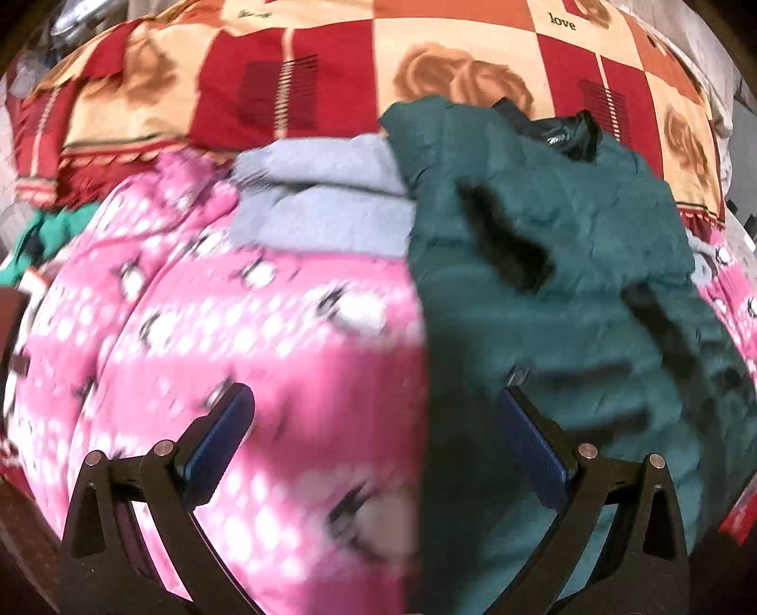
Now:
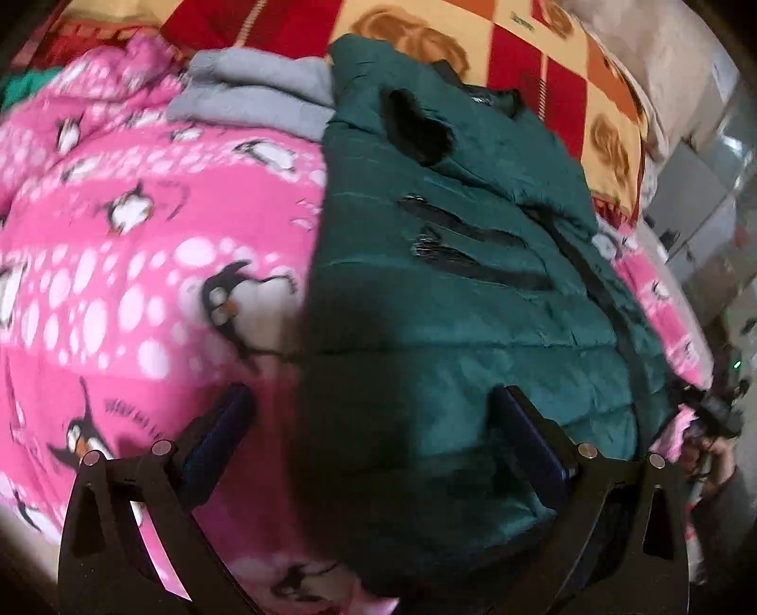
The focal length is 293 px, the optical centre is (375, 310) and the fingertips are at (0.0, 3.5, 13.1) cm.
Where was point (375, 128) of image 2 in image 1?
[460, 235]
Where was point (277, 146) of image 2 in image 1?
[362, 292]
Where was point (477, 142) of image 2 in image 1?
[572, 230]
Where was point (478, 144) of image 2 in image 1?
[573, 233]
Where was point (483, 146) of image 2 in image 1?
[578, 230]
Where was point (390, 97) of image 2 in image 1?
[470, 197]
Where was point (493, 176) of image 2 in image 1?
[594, 275]
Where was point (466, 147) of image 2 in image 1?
[565, 255]
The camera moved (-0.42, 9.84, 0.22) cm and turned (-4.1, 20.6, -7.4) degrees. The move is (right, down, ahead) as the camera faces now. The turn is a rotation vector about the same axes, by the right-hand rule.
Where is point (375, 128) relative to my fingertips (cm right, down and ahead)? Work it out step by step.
In image 1: (460, 235)
Lens distortion: too large to triangulate
Depth: about 23.3 cm
Right of the camera: about 0.0 cm
Down from the camera: about -16.8 cm
From the fingertips = (right, down, depth) - fingertips = (0.0, -16.8, 23.3) - (0.0, 3.5, 13.1) = (0.0, -20.3, 10.2) cm
Between the fingers? no
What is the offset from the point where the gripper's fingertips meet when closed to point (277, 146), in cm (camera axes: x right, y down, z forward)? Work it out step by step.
In image 1: (362, 292)
Lens distortion: too large to triangulate
Depth: about 20.4 cm
Right of the camera: about -8.1 cm
Down from the camera: about -13.5 cm
From the fingertips = (right, down, depth) - fingertips = (-8.1, -13.5, 20.4) - (0.0, 3.5, 13.1) = (-8.1, -17.0, 7.3) cm
Between the fingers? no
